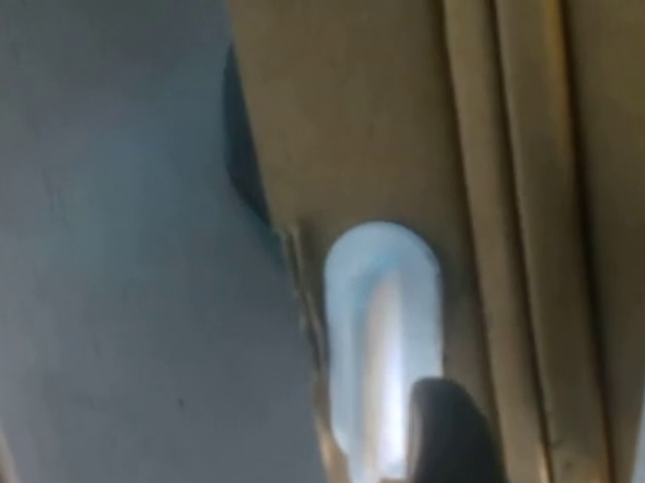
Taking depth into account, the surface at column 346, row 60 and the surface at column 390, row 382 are 42mm apart.
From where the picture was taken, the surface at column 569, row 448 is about 121mm away.
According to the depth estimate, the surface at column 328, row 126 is 125mm from the camera.
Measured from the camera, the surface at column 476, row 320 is 122mm away.
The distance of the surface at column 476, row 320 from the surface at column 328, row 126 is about 31mm.
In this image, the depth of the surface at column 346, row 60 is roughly 120mm.
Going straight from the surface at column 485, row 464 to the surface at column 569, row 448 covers 32mm.
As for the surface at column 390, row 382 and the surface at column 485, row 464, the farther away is the surface at column 390, row 382.
